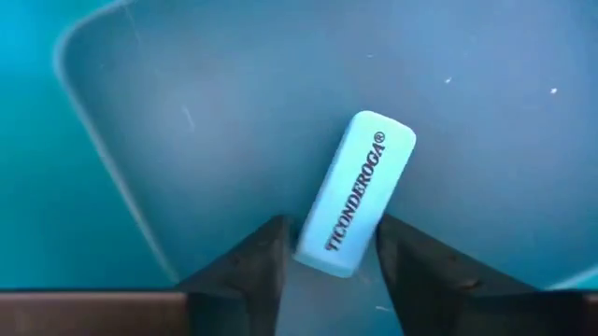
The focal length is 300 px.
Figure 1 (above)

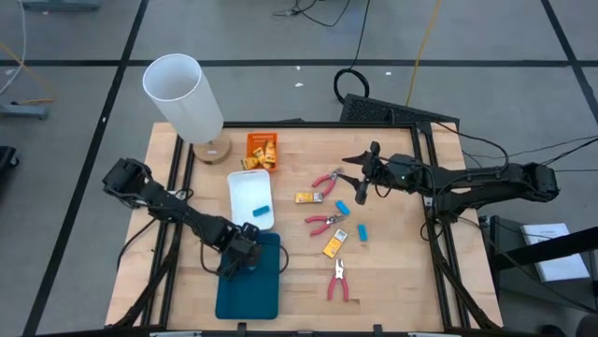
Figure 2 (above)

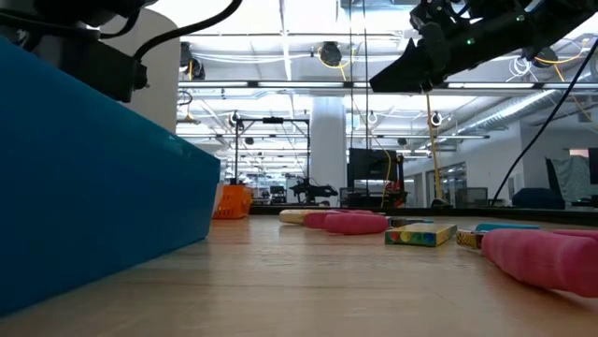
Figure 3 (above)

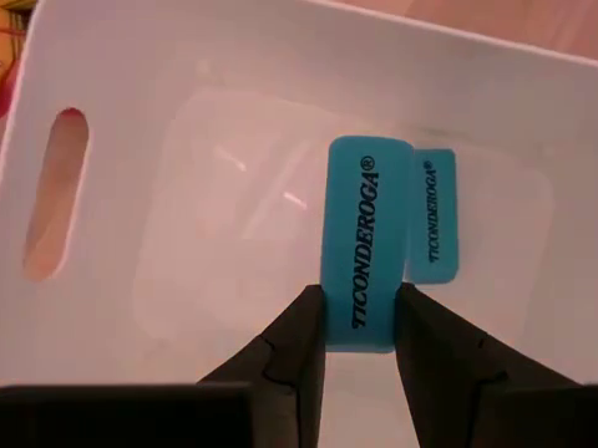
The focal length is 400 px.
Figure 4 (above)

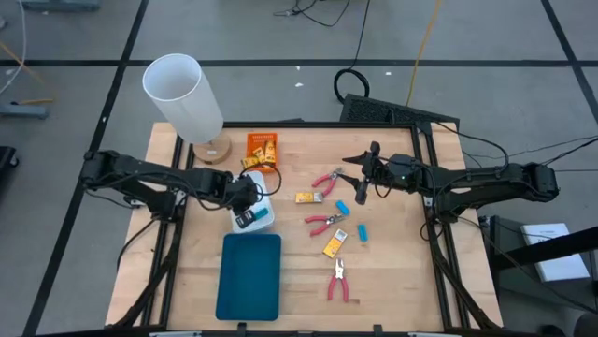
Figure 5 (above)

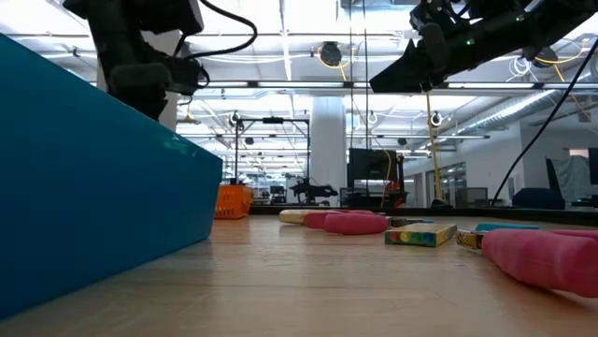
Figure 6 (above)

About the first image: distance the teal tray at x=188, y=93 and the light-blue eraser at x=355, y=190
approx. 68 millimetres
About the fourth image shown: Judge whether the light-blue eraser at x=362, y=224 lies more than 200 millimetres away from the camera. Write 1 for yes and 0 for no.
0
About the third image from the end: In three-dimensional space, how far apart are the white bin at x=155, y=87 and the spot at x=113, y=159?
approx. 36 millimetres
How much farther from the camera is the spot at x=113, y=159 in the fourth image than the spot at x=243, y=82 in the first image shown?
67 millimetres
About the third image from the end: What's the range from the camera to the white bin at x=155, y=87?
approx. 179 millimetres
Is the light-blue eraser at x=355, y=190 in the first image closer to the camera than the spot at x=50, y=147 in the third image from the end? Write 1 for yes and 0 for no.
1
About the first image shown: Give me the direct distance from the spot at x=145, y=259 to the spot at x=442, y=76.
approx. 129 millimetres
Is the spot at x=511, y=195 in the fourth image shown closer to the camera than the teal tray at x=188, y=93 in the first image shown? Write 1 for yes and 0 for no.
0
